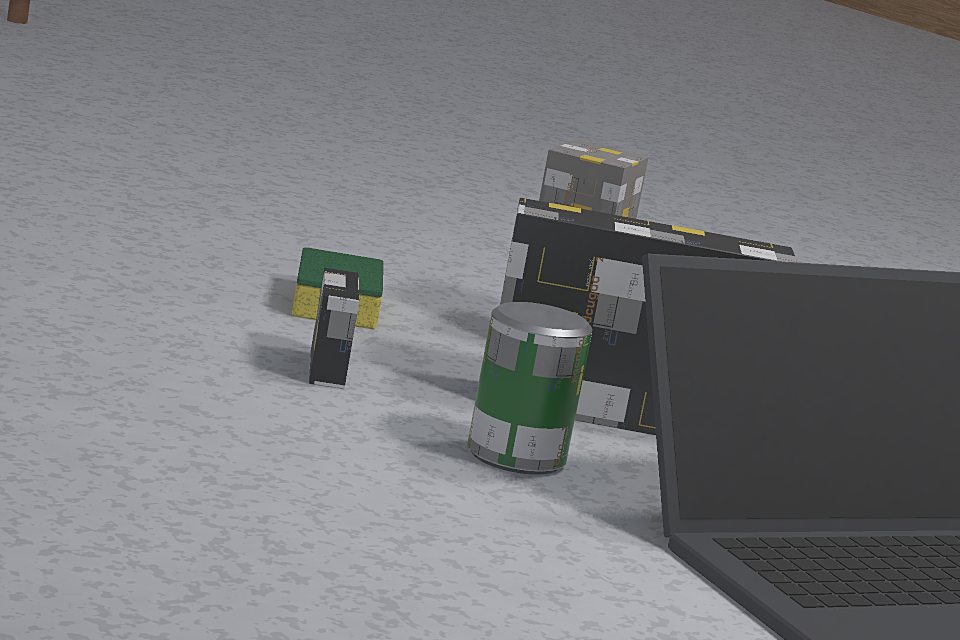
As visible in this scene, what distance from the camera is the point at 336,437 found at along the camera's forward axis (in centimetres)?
161.0

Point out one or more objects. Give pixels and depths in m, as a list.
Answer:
- sponge [344,262]: 1.966 m
- box [334,328]: 1.710 m

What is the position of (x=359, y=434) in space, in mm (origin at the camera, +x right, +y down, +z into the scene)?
(-88, 84, 1626)

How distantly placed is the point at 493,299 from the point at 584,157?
0.255 meters

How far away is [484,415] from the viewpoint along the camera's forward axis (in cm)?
160.5

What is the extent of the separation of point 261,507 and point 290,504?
0.023 m

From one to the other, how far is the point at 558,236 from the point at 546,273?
0.031 m

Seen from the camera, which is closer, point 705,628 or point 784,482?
point 705,628

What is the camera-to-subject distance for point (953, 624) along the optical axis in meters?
1.431

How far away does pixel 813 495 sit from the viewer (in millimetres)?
1564

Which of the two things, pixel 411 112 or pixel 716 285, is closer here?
pixel 716 285

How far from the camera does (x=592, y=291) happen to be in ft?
5.659

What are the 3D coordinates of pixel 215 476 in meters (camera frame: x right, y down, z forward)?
(-0.177, 0.104, 1.488)

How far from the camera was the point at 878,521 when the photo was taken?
1.587 metres

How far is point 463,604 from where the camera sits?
1.350 m

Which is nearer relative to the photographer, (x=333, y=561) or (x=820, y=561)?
(x=333, y=561)

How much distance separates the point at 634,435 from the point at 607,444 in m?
0.042

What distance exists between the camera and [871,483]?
1590mm
